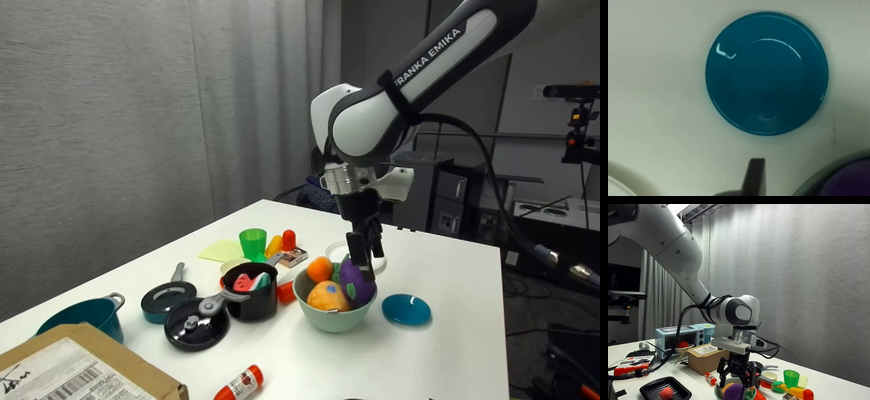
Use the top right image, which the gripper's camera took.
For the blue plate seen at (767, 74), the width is 4.0 inches.
